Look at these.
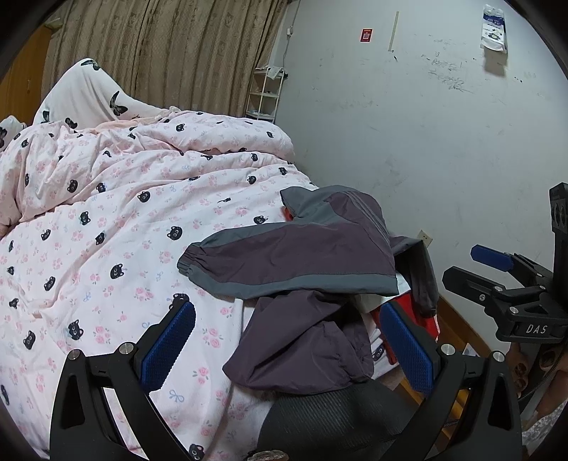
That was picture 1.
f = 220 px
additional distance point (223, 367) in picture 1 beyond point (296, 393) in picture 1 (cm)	2.8
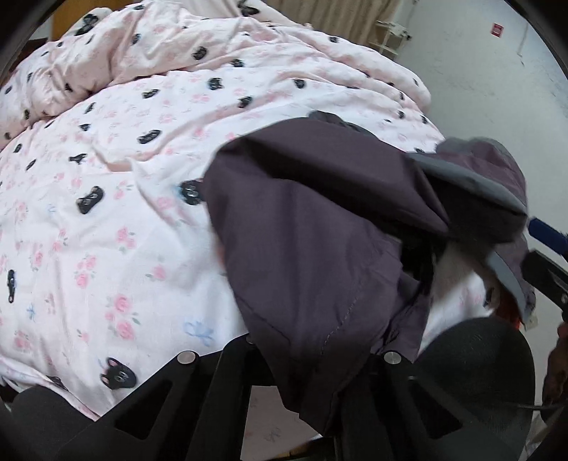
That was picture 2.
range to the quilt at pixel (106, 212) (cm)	13.6
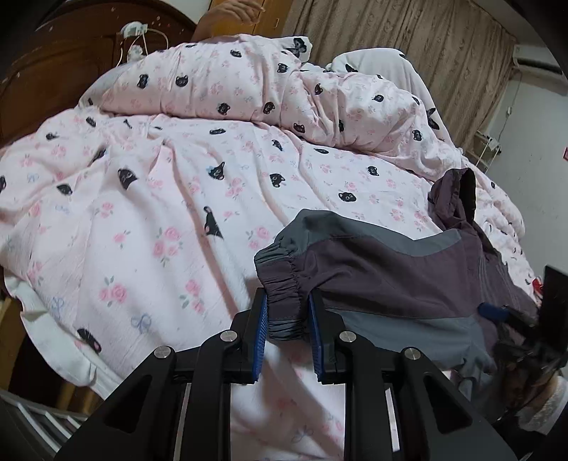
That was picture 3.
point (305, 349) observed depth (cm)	13.3
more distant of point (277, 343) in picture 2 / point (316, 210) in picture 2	point (316, 210) in picture 2
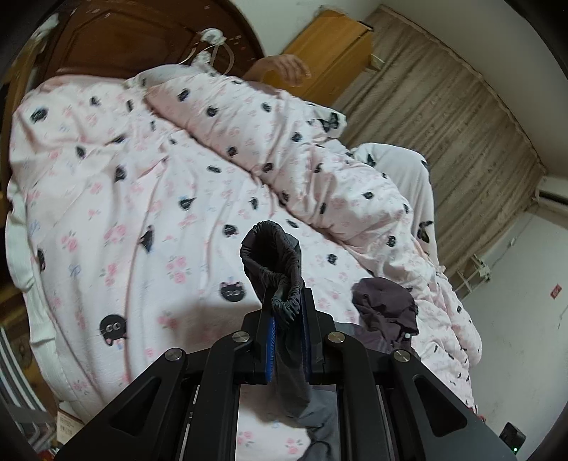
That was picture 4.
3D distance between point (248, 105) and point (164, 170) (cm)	32.1
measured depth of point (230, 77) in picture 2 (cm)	31.4
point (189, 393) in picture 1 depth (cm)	18.1
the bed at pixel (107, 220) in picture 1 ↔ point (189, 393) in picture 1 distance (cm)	37.4
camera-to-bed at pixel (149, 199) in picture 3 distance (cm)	15.2
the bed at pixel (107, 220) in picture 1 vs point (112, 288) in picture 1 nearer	point (112, 288) in picture 1
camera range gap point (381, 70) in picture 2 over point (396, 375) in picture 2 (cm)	36.5
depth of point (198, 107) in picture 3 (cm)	39.7
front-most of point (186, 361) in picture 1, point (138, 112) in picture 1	point (186, 361) in picture 1
